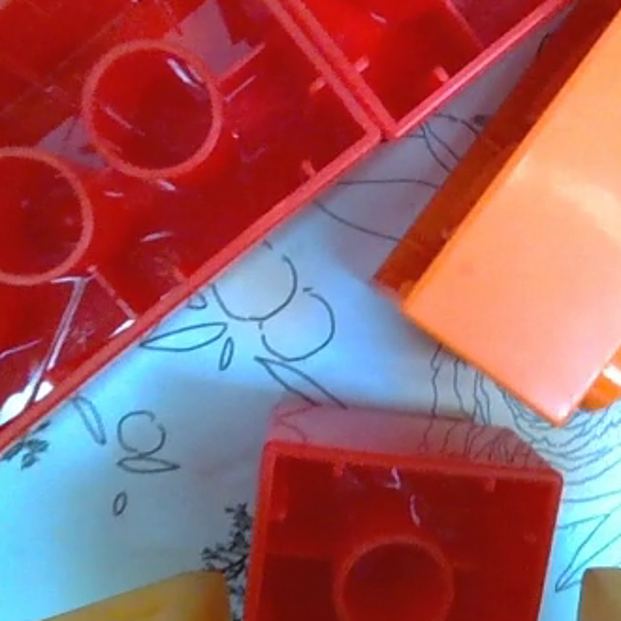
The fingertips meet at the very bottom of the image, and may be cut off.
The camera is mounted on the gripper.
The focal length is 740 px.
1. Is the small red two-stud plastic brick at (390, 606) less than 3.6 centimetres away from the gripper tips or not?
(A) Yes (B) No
A
